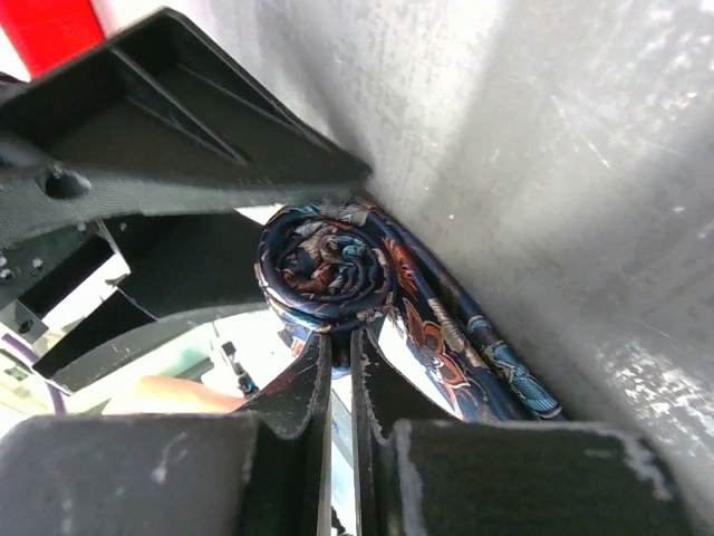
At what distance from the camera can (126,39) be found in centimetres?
12.3

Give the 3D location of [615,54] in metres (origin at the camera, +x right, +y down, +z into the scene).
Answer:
(0.038, -0.032, 0.063)

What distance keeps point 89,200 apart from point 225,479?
4.21 inches

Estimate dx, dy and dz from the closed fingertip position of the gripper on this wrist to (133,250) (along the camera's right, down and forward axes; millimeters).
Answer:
(-88, -29, 29)

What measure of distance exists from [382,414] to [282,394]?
0.071 ft

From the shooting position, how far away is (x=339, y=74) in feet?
0.409

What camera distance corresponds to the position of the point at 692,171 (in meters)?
0.062

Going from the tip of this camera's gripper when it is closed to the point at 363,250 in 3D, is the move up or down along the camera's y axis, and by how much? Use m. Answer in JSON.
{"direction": "up", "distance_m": 0.027}

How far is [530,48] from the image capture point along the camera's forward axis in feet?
0.241

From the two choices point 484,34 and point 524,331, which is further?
point 524,331

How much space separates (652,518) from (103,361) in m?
0.187

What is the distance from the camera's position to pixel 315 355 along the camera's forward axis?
110mm

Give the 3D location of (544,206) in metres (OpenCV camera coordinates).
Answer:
(0.038, -0.013, 0.087)

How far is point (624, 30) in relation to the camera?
61mm

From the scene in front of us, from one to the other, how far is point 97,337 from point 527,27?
0.171 meters

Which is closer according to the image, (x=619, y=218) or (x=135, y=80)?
(x=619, y=218)

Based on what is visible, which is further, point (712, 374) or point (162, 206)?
point (162, 206)

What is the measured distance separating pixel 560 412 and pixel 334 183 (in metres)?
0.087

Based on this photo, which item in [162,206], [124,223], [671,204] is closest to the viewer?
[671,204]

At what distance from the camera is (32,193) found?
0.105m

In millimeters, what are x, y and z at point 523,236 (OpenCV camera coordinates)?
(37, -8, 96)

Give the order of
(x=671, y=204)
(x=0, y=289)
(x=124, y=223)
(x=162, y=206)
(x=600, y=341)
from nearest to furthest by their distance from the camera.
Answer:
(x=671, y=204) → (x=600, y=341) → (x=162, y=206) → (x=0, y=289) → (x=124, y=223)

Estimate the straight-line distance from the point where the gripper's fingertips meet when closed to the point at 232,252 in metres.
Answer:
0.068

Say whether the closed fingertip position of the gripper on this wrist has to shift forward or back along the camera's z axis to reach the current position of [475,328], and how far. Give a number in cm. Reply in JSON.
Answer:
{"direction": "back", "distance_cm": 2.8}

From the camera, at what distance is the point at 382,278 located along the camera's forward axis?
0.133m

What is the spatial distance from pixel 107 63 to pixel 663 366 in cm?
15.5

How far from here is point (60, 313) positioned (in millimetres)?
169
